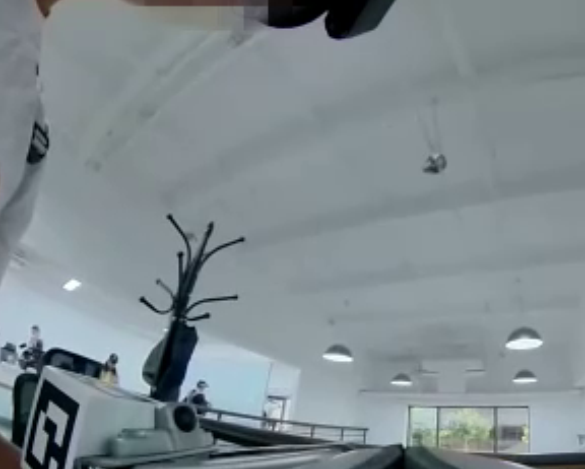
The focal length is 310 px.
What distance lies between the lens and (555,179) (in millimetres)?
2877

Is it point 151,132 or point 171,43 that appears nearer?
point 171,43

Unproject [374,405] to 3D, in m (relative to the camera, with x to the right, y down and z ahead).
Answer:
(1.883, 4.330, 6.847)

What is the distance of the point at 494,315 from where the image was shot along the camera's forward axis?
5358 millimetres

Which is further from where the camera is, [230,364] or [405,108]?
[230,364]

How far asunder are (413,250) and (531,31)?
3530mm

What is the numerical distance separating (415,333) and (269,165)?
5241 millimetres

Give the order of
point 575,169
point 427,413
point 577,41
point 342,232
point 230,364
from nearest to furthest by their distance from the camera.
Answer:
point 577,41
point 575,169
point 342,232
point 427,413
point 230,364

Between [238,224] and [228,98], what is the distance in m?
2.39

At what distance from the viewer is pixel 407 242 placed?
462.2 cm

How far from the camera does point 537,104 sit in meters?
2.37

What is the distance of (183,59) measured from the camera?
308.0cm

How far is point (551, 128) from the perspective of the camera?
246.6 cm

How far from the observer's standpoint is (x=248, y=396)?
7174 mm

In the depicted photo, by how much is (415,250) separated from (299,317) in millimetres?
3968

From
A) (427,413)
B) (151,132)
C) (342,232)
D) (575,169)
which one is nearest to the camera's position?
(575,169)

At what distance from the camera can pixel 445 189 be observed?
367.9 cm

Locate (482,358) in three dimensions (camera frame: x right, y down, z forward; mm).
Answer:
(4758, 3160, 6385)

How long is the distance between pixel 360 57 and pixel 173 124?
2.50 metres

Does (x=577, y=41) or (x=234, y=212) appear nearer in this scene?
(x=577, y=41)

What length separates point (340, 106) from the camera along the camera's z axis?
328.2 centimetres

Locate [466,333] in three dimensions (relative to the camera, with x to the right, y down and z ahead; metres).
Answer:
(3.981, 2.299, 6.105)

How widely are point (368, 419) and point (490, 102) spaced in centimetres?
735.9
